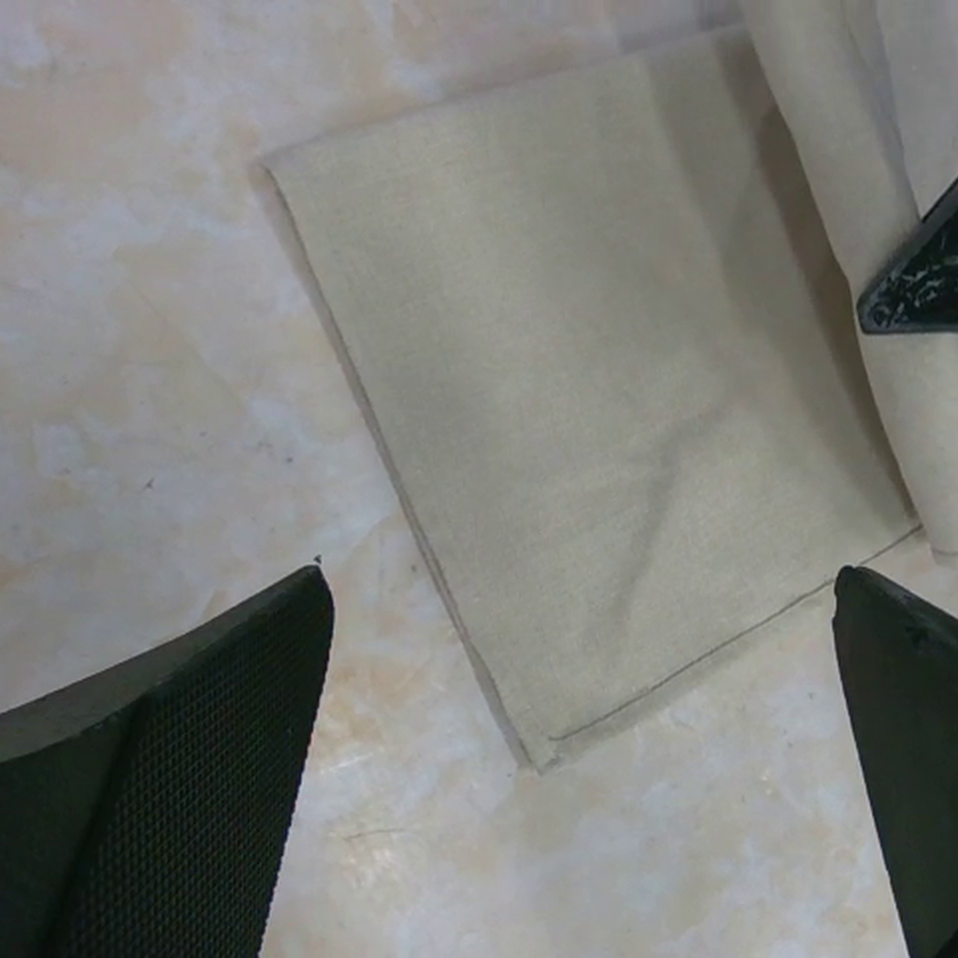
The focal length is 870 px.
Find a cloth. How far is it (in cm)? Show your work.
Position in the image: (565, 240)
Endpoints: (529, 84), (795, 602)
Apparent size = √((795 - 529)² + (602 - 84)²) = 582 px
Physical size ≈ 23.6 cm
Depth = focal length · physical size / apparent size = 870 · 23.6 / 582 = 35.3 cm
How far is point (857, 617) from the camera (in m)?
0.14
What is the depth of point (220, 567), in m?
0.28
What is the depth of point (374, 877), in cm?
29.7
